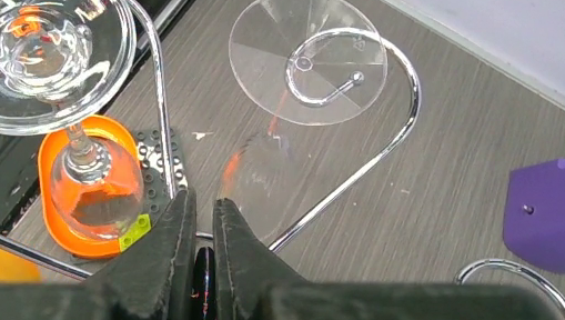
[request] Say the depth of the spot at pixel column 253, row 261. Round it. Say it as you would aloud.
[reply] nine centimetres
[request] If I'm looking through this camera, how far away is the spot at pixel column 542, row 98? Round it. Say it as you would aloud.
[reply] seventy-one centimetres
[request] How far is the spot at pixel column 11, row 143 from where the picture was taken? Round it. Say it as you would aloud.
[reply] forty-five centimetres
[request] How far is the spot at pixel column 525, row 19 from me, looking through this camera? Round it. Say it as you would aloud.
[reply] seventy-one centimetres
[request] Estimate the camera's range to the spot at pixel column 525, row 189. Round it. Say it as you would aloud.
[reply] sixty centimetres
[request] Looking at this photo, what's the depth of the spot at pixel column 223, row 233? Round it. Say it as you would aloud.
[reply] eleven centimetres
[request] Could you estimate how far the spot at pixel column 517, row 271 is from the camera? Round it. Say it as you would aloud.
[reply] fifty-nine centimetres
